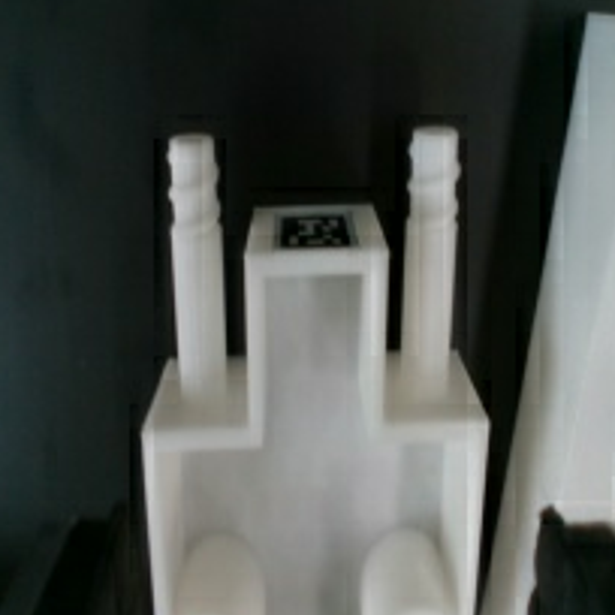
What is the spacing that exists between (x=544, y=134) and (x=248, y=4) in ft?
0.315

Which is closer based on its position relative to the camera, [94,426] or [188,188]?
[188,188]

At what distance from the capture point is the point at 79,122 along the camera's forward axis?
0.148m

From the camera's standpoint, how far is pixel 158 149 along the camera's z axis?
0.150 meters

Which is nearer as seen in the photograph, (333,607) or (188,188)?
(188,188)

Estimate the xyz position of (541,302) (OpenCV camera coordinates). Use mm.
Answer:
(77, -1, 159)

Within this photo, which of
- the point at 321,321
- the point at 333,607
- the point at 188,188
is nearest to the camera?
the point at 188,188

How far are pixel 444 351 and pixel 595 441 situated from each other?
1.76 inches

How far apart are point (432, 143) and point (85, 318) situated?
0.383 feet

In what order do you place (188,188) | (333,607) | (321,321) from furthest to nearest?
1. (333,607)
2. (321,321)
3. (188,188)

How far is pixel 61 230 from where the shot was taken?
15.5 centimetres

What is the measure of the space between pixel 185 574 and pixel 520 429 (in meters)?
0.118

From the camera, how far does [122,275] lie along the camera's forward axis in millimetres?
158

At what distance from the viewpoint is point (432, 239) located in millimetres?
140

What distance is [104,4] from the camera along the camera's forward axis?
0.141 m

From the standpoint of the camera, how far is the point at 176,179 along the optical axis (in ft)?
0.450

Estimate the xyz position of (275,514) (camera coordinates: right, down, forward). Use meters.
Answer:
(-0.012, 0.043, 0.175)

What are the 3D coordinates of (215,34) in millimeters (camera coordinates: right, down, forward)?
(-28, -46, 144)

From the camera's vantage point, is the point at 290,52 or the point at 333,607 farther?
the point at 333,607

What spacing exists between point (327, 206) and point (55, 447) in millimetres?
108

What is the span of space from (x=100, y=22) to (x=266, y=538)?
0.369 feet

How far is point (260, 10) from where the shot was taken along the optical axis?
0.469ft

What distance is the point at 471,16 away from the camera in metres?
0.146
